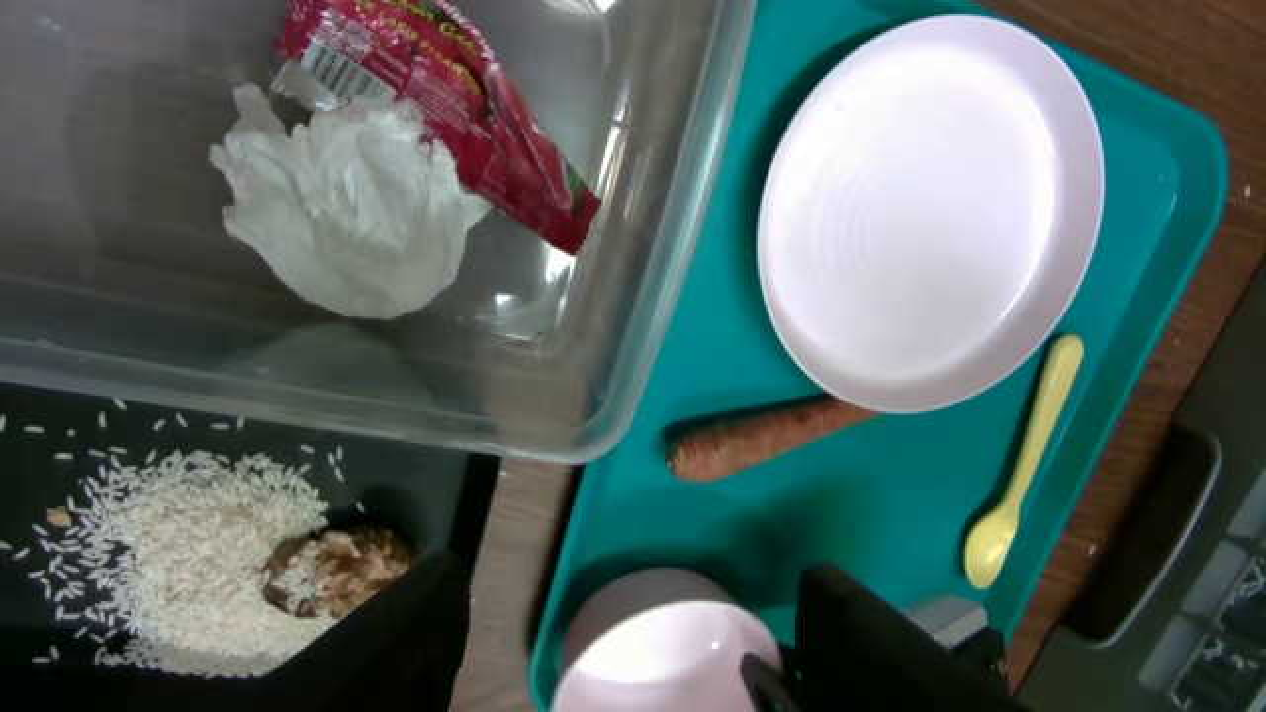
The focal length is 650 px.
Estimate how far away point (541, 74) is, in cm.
26.6
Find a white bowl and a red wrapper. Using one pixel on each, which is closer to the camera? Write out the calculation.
White bowl: at (661, 633), depth ≈ 35.6 cm
Red wrapper: at (380, 48), depth ≈ 23.9 cm
Compare the depths: 23.9 < 35.6
Closer: red wrapper
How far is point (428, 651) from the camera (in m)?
0.08
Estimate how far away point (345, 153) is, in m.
0.22
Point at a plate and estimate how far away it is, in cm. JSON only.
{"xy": [934, 196], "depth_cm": 32.2}
